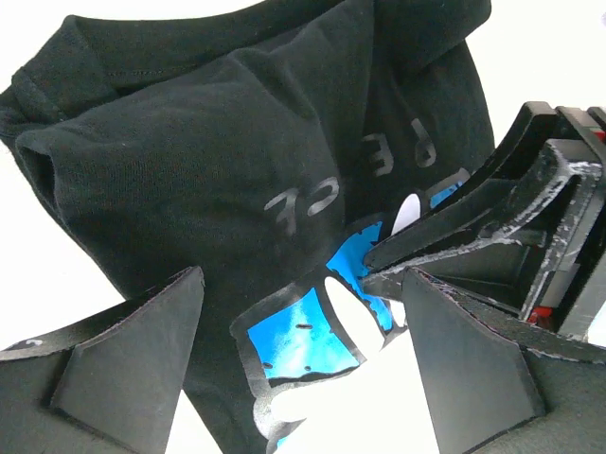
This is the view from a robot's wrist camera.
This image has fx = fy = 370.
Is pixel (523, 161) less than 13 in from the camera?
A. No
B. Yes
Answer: B
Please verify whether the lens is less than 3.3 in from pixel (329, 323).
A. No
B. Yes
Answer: A
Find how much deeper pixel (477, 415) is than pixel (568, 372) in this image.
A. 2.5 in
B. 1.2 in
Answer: B
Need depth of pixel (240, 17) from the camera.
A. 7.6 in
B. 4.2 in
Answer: A
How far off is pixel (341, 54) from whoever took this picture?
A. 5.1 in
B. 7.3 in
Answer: B
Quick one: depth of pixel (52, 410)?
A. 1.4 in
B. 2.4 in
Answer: B
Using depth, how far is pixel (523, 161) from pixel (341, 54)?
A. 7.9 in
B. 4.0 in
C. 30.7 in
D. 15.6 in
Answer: B
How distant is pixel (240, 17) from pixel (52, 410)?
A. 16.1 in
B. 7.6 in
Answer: B
